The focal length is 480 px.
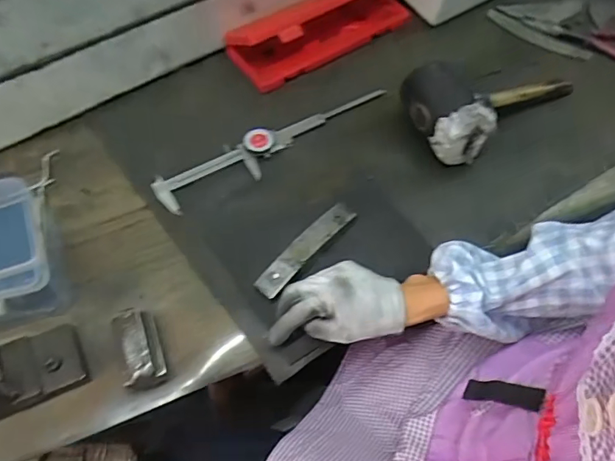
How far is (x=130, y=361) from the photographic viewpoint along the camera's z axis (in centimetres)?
43.3

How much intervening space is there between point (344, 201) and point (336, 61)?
0.851ft

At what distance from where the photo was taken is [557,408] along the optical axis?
31.1 centimetres

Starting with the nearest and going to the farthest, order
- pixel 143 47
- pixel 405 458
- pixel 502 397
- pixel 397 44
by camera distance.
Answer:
pixel 502 397 < pixel 405 458 < pixel 143 47 < pixel 397 44

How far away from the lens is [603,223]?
46.4 centimetres

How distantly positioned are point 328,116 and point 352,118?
3.5cm

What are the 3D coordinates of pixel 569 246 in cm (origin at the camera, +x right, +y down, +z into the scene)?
(24.1, 1.7, 45.4)

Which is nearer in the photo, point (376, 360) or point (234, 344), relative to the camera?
point (234, 344)

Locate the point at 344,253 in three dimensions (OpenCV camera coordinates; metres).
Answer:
(0.039, 0.026, 0.518)

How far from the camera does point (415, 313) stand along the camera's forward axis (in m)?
0.473

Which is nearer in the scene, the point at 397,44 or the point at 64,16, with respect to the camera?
the point at 64,16

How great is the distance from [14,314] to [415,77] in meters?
0.554

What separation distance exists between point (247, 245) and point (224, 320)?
0.298 ft

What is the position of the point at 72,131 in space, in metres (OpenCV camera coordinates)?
(-0.299, -0.124, 0.621)

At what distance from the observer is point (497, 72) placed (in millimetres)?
722

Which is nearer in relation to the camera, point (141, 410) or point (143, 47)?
point (141, 410)

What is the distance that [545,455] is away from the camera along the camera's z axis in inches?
12.15

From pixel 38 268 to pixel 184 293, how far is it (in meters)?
0.144

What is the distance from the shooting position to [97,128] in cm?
63.1

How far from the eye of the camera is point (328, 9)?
2.209 ft

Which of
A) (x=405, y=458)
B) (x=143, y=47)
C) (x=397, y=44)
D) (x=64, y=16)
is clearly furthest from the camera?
(x=397, y=44)

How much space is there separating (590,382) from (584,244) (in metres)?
0.203

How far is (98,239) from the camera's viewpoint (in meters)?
0.564
